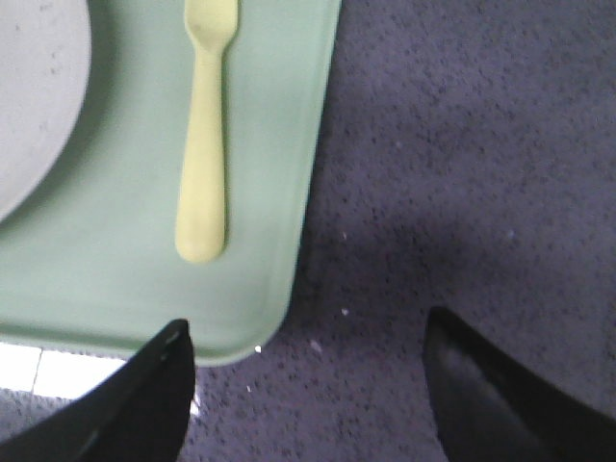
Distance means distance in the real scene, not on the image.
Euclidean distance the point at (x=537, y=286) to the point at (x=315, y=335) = 12.1 cm
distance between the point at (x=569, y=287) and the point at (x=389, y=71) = 14.9 cm
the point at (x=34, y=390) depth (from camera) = 21.2 cm
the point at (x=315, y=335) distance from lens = 23.3 cm
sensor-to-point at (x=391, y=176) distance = 24.6 cm
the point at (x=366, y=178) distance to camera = 24.4 cm
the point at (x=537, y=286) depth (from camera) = 25.2 cm
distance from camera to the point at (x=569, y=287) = 25.5 cm
